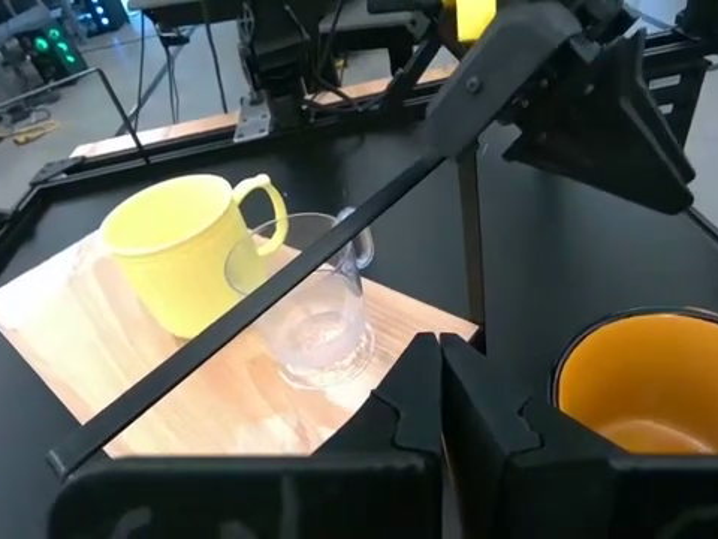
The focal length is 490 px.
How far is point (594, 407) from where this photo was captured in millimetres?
256

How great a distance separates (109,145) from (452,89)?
0.801m

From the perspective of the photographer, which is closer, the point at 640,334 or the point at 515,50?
the point at 515,50

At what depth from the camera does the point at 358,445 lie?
0.195 feet

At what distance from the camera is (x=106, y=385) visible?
0.352 metres

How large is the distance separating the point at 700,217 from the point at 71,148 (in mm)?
3807

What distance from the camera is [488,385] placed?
77 millimetres

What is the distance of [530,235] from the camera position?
43.9cm

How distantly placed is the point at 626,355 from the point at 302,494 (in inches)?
9.82

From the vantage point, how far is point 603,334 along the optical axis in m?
0.232

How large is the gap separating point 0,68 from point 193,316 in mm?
5243

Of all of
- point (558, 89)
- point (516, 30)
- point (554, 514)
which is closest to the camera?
point (554, 514)

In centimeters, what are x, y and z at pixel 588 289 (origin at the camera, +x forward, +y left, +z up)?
(37.3, -18.3, -1.6)

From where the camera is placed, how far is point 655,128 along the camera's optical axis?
18.1 cm

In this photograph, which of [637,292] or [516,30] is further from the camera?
[637,292]

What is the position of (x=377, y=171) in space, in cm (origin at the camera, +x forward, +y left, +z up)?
(59.3, -2.4, 11.9)

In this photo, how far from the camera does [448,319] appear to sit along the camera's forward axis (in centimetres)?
32.4

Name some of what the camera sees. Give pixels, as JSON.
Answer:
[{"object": "clear glass cup", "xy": [316, 306]}]
